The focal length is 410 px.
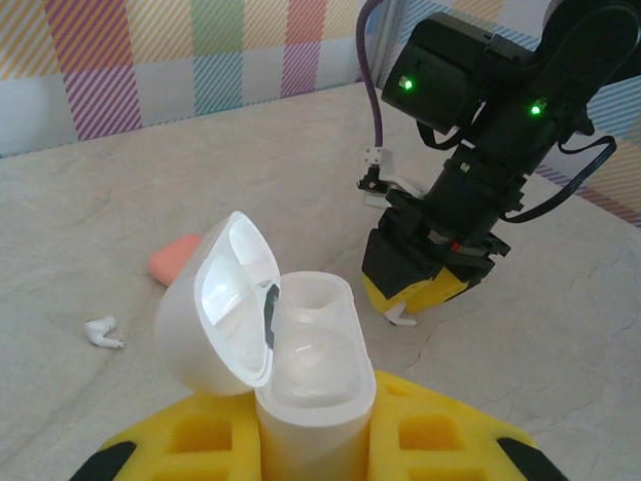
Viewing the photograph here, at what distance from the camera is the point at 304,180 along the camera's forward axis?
52.9cm

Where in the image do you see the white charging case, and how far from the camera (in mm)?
(309,379), 71 mm

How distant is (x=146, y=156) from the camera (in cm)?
50.8

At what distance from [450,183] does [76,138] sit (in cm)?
47.9

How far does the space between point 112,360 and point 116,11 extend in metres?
0.41

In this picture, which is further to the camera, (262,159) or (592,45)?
(262,159)

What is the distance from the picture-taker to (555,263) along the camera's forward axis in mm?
488

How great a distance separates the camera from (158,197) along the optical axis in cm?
45.2

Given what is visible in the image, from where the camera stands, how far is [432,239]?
295 millimetres

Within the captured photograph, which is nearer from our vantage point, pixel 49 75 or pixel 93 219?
pixel 93 219

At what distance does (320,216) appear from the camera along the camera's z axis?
0.48m

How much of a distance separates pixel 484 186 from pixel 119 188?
0.38 m

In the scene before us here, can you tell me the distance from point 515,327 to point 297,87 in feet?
1.87

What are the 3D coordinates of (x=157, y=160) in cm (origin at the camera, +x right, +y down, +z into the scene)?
(-20.6, -10.1, 50.6)

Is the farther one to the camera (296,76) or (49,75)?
(296,76)

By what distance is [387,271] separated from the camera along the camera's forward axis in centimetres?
32.1

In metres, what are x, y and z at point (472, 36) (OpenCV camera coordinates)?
(0.101, -0.135, 0.268)

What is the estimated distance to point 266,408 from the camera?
0.208 feet
